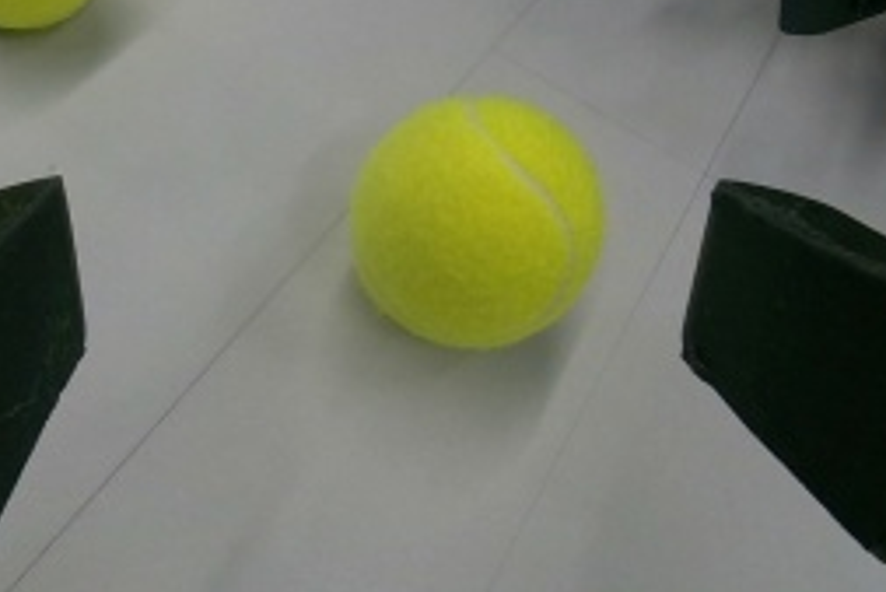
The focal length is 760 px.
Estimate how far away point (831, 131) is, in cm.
30.3
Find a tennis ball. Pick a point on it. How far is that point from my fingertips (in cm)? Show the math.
Where the fingertips would meet: at (369, 253), depth: about 10.8 cm
Tennis ball: at (478, 204), depth: about 17.4 cm
Forward = object depth - fingertip depth = 17.4 - 10.8 = 6.6 cm
Right of the fingertips: about 2.8 cm
Down from the fingertips: about -1.4 cm
Distance = sqrt(forward^2 + right^2 + down^2) = sqrt(6.6^2 + 2.8^2 + (-1.4)^2) = 7.3 cm
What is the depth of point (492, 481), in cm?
20.2
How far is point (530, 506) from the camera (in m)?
0.200
